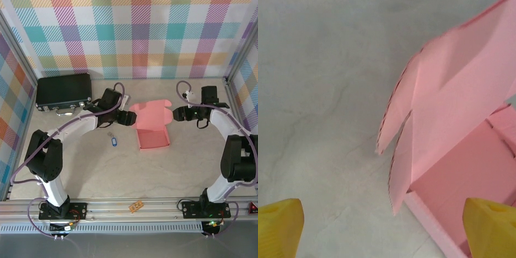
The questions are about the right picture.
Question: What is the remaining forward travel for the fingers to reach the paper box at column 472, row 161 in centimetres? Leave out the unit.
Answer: 14.4

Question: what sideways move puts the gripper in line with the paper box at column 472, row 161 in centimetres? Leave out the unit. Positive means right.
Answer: 10.8

